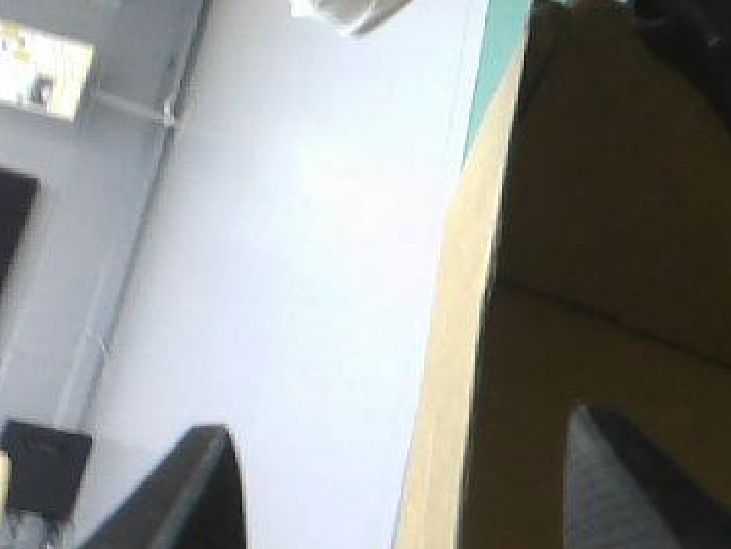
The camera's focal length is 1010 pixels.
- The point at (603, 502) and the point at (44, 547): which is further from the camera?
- the point at (44, 547)
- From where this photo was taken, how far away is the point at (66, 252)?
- 15.6ft
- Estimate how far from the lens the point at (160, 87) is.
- 16.4ft
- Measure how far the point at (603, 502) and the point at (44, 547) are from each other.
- 15.4ft
